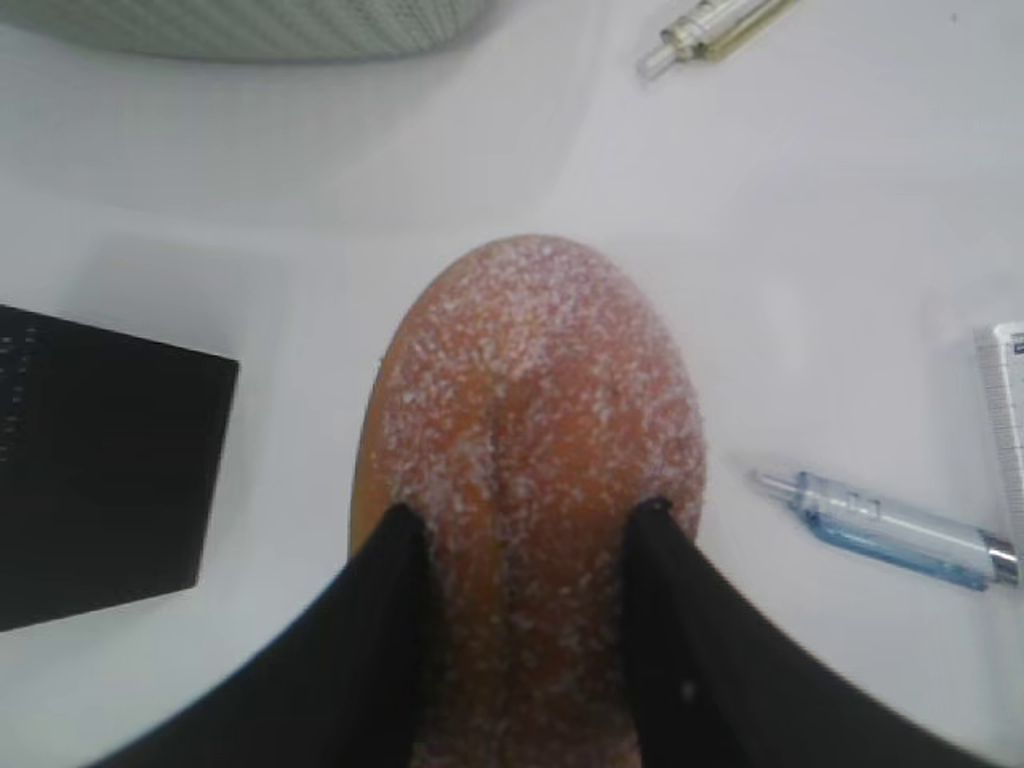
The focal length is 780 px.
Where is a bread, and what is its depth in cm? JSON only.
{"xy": [535, 407], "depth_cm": 11.3}
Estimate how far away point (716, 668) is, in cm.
7.7
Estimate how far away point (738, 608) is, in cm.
8.9
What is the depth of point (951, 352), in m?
0.203
